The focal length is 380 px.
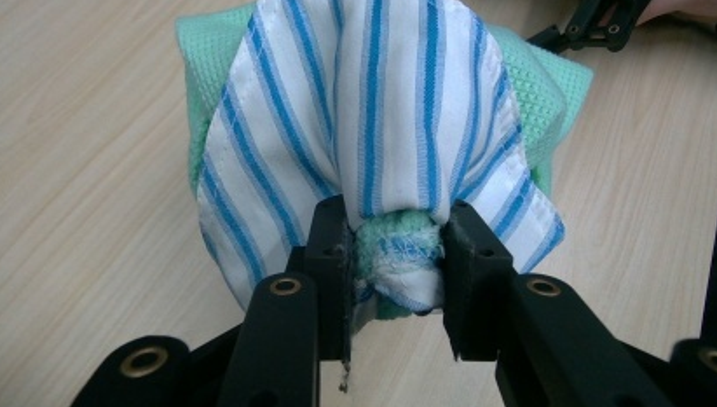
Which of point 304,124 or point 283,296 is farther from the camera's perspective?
point 304,124

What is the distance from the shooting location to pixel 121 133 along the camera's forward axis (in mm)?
238

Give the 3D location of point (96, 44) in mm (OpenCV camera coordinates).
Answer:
(-182, -110, 261)

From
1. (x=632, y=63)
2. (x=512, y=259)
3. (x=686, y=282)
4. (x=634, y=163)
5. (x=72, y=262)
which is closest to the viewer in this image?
(x=512, y=259)

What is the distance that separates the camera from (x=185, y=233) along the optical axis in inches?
8.60

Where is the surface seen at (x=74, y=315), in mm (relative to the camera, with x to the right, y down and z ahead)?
(-150, 59, 198)

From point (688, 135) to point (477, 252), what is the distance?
0.986ft

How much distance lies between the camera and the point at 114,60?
0.843ft

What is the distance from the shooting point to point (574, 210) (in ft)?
0.801

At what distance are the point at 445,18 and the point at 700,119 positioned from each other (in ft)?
0.991

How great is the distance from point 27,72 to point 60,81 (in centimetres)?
2.3

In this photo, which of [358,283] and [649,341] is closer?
[358,283]

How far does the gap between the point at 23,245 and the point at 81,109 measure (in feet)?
0.297

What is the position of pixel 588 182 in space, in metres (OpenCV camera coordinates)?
(0.154, -0.014, 0.253)

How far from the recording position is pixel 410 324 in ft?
0.691

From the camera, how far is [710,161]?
0.880 feet

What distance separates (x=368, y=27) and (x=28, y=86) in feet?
0.887

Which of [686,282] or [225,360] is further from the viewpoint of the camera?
[686,282]

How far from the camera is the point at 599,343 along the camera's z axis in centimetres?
5.6

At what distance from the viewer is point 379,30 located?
0.088 meters

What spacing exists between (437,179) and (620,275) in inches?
8.25

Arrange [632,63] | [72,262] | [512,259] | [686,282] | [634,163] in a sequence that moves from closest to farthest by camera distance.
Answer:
[512,259], [72,262], [686,282], [634,163], [632,63]

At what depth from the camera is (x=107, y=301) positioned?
20.2 cm
